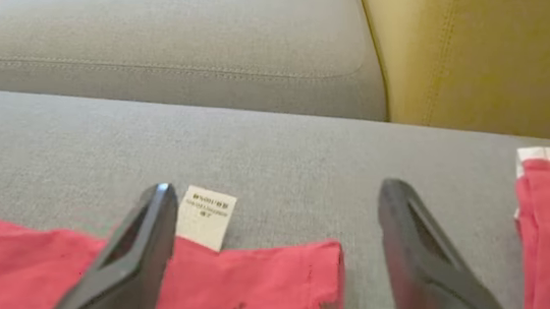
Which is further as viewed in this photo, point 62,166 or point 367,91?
point 367,91

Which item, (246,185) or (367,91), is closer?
(246,185)

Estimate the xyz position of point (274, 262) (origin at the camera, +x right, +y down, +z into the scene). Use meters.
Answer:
(0.000, 0.050, 0.230)

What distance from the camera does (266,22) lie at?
62.8 cm

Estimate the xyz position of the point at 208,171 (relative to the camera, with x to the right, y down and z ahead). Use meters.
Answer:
(-0.040, 0.010, 0.303)

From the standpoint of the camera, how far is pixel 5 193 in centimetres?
27.5

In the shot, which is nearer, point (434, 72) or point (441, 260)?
point (441, 260)

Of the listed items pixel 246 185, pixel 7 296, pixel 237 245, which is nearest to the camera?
pixel 7 296

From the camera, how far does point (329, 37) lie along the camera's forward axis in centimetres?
62.9

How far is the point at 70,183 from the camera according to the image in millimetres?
287

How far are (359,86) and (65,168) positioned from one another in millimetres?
377

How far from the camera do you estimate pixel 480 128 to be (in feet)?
1.697

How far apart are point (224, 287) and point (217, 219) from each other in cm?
4.6

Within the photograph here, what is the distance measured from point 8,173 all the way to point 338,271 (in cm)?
20.3

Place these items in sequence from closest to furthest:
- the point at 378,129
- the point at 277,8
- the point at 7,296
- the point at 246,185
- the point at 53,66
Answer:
the point at 7,296
the point at 246,185
the point at 378,129
the point at 53,66
the point at 277,8

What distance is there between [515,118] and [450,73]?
3.19 inches

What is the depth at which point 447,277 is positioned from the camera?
0.081 m

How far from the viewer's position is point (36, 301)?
0.684 feet

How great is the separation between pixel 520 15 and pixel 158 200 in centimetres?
45.2

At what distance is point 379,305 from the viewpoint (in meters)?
0.220

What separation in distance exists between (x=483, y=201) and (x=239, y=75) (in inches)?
13.13

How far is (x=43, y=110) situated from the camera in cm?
38.4

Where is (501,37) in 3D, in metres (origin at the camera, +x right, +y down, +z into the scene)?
(0.211, -0.110, 0.468)
